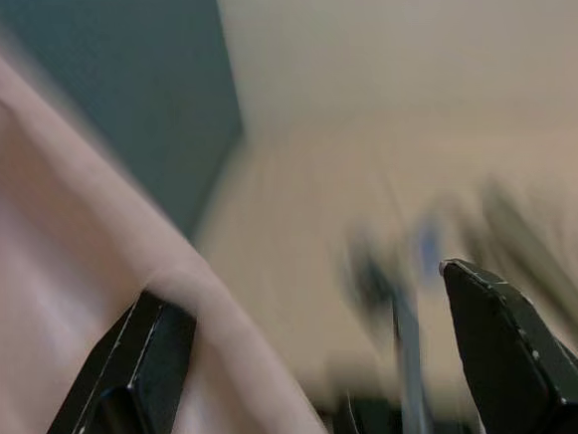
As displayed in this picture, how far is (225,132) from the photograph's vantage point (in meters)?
0.856

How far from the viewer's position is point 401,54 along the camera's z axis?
0.836 m

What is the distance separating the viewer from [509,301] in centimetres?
7.8

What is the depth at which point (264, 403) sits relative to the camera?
0.092m

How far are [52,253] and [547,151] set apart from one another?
906mm

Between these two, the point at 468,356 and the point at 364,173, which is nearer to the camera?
the point at 468,356

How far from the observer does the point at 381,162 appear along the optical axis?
831 millimetres

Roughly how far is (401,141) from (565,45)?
1.196ft

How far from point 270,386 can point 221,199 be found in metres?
0.741

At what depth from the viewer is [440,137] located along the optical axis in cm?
86.8

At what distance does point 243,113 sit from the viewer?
948mm

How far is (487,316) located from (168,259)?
0.066m

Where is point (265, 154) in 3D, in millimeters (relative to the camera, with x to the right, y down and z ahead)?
(-56, -145, 949)

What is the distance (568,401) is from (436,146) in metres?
0.844

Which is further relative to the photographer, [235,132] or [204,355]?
[235,132]

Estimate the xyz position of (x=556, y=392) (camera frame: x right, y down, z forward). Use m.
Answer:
(0.043, 0.028, 0.065)

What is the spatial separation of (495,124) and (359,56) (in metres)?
0.332

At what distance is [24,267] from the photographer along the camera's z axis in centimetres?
10.1

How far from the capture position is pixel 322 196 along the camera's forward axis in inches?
30.84

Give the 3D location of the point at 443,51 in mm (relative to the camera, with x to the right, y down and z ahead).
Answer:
(316, -340, 826)

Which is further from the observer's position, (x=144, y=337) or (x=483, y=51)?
(x=483, y=51)
